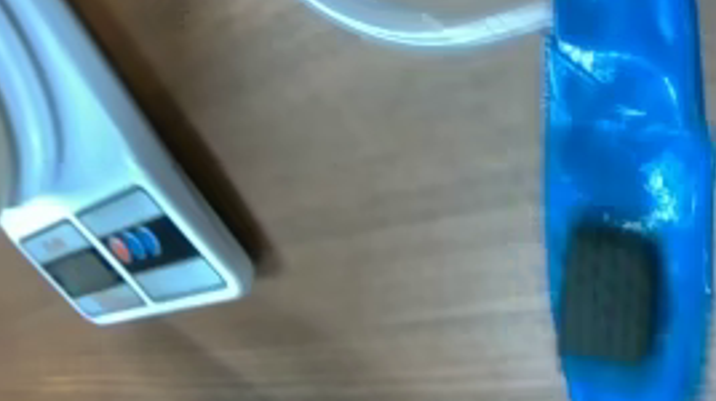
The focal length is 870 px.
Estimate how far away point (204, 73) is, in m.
0.31
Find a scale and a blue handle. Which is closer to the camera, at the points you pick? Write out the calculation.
Scale: at (108, 220), depth ≈ 37.0 cm
Blue handle: at (631, 153), depth ≈ 11.7 cm
Compare the depths: 11.7 < 37.0
Closer to the camera: blue handle
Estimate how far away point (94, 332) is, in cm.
50.5
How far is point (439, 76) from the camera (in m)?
0.25
